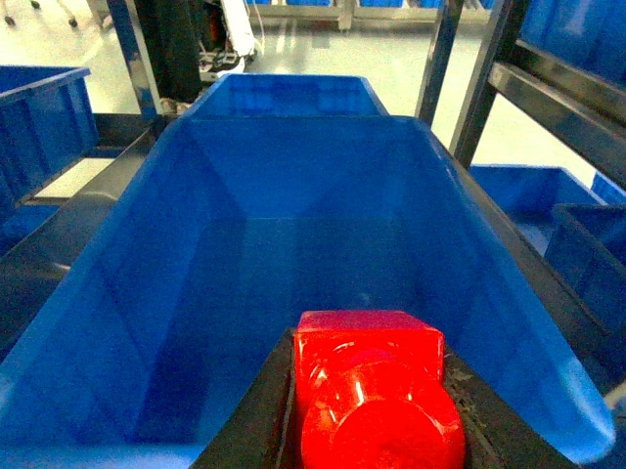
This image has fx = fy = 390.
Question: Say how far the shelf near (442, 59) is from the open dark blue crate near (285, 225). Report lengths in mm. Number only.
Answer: 559

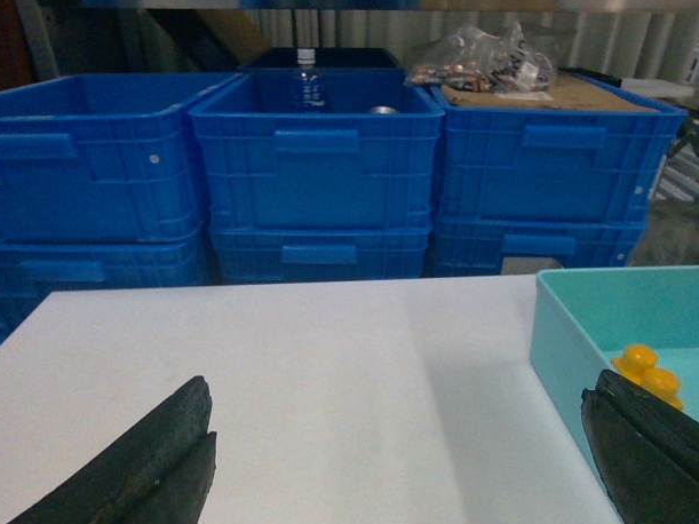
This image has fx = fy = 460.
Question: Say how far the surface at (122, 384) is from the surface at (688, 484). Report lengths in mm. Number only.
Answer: 481

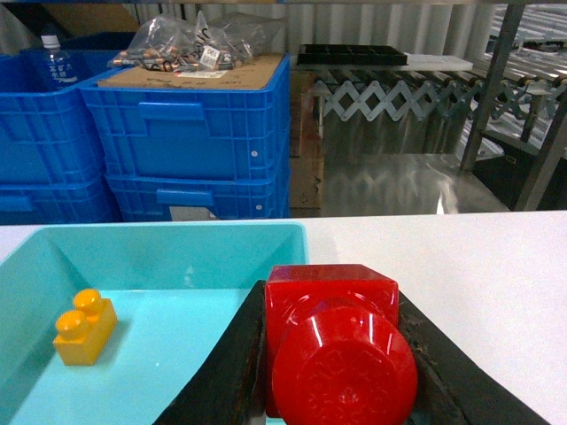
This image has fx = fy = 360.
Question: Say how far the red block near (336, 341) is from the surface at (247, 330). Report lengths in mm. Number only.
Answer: 21

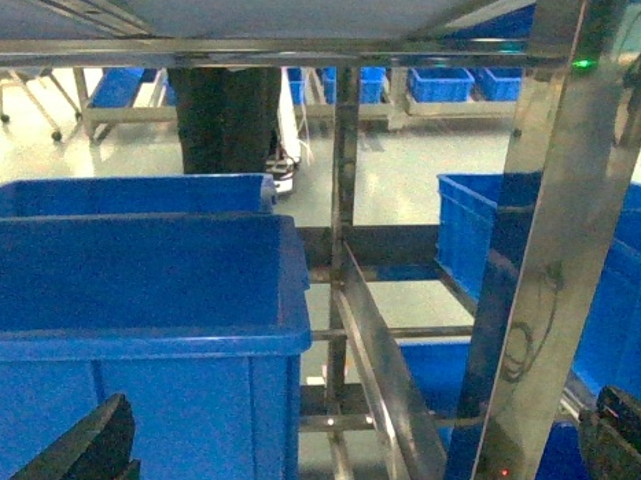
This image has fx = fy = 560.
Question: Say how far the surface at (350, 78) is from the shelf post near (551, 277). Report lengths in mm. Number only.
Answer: 732

